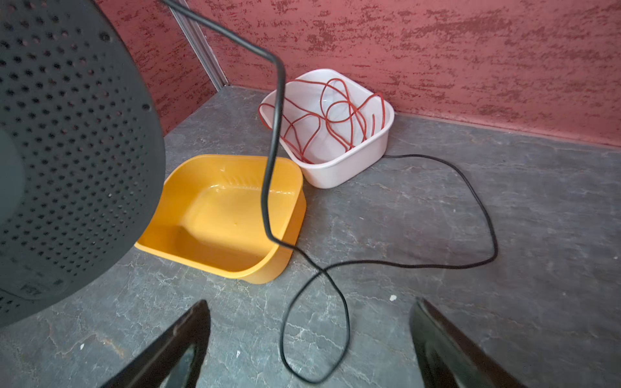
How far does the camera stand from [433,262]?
0.807 feet

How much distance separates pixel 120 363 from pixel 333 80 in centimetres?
51.0

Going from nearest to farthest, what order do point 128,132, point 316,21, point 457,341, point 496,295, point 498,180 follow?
1. point 457,341
2. point 128,132
3. point 496,295
4. point 498,180
5. point 316,21

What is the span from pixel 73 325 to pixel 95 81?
41.6 centimetres

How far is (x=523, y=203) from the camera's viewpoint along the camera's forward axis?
256mm

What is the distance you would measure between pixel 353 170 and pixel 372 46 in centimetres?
21.3

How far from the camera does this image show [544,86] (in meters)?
0.280

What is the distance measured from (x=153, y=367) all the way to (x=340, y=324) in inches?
8.23

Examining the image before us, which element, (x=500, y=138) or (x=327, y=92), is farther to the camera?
(x=327, y=92)

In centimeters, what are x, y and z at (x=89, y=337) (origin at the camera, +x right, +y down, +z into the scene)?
(-30.8, 19.7, 30.8)

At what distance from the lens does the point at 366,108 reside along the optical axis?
36.3 centimetres

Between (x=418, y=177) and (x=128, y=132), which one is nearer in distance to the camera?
(x=128, y=132)

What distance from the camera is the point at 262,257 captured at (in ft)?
0.994

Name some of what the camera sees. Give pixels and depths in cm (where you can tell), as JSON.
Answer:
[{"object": "yellow tub", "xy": [285, 262], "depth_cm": 27.4}, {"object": "cable", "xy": [275, 111]}, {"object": "white tub", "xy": [349, 168], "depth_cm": 31.2}, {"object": "loose red wire", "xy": [350, 103]}]

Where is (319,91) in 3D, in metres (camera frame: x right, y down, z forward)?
(0.025, -0.185, 0.443)

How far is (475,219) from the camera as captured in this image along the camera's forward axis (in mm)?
260

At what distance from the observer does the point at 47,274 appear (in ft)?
0.409

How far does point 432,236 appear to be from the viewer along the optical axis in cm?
26.2
